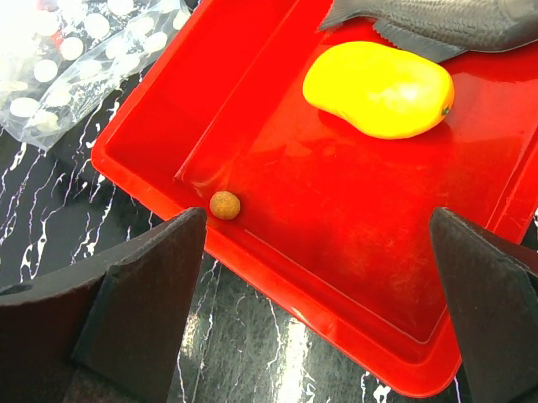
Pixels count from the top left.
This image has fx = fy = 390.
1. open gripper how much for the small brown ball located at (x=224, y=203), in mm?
A grasp on the small brown ball located at (x=224, y=203) requires a jaw opening of about 23 mm.
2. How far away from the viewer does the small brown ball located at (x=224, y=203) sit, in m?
From the lens, the small brown ball located at (x=224, y=203) is about 0.31 m away.
